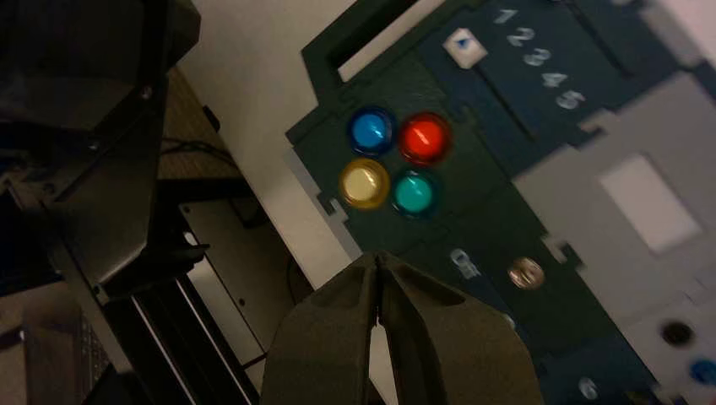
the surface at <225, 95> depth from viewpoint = 35 cm
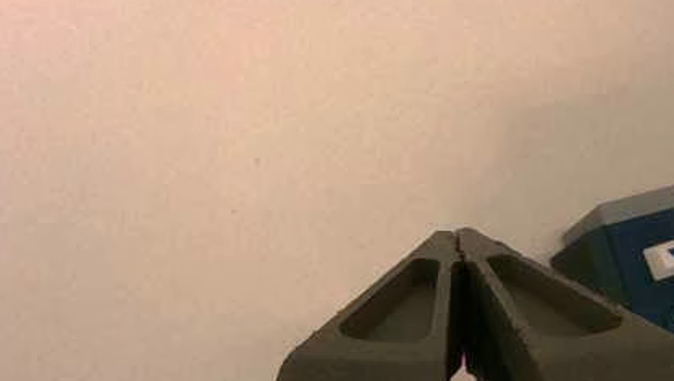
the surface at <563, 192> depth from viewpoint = 40 cm
